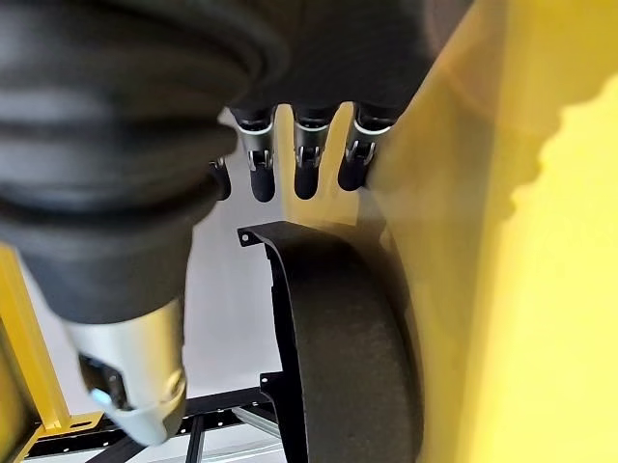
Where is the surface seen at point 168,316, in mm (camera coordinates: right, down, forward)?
(-27, 15, 67)

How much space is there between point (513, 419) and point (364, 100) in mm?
92

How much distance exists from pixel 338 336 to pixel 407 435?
4.2cm

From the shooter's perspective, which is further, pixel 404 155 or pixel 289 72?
pixel 404 155

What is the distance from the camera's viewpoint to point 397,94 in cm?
7.8

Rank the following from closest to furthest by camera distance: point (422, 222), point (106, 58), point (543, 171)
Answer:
1. point (106, 58)
2. point (543, 171)
3. point (422, 222)

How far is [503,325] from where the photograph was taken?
7.8 centimetres

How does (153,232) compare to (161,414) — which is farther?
(161,414)

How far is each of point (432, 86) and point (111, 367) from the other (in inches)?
4.29

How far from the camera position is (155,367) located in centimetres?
7.2

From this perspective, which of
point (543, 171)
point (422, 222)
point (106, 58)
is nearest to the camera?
point (106, 58)

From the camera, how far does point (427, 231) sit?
101mm

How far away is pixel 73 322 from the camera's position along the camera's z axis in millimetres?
60

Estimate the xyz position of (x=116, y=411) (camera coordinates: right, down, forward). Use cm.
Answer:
(-4.5, 4.1, 7.7)

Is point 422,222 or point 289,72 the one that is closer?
point 289,72

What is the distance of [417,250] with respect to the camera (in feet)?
0.353

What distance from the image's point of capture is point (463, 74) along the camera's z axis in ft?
0.250

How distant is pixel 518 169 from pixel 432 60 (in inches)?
1.23

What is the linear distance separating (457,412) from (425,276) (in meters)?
0.045

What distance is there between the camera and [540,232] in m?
0.066

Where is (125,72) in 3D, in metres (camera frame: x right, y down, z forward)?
(-0.021, -0.022, 0.039)

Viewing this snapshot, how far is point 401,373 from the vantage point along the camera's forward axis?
0.387ft

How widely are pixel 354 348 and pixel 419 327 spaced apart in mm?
26
